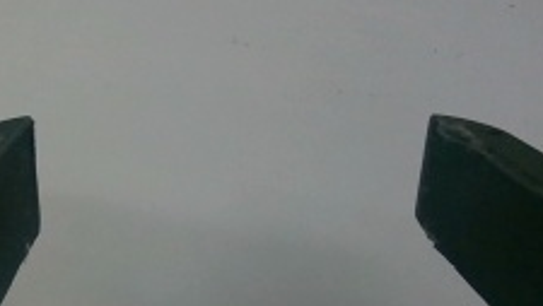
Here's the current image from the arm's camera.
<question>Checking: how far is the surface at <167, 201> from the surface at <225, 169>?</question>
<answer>2.4 centimeters</answer>
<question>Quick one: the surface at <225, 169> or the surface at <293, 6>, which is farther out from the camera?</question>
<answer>the surface at <293, 6></answer>
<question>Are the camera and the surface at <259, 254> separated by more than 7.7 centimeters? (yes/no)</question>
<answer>yes</answer>
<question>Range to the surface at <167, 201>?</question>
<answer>18.1 centimeters</answer>
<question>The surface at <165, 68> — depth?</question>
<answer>22.1 centimeters</answer>
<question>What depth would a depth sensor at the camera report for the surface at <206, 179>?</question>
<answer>18.8 centimeters</answer>
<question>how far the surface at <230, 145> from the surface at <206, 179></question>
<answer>1.8 centimeters</answer>
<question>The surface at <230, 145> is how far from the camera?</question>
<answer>19.8 centimeters</answer>
